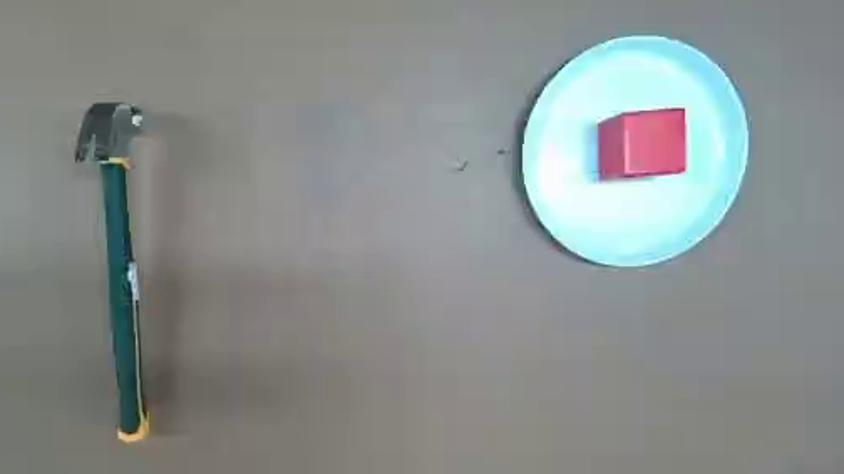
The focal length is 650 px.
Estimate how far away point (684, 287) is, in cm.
56.1
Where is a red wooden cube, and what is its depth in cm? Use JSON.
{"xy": [643, 143], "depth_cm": 49.2}
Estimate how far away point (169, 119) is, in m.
0.542
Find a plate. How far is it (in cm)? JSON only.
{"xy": [593, 211], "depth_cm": 54.5}
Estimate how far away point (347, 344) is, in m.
0.572
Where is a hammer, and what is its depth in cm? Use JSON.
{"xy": [124, 285], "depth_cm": 52.6}
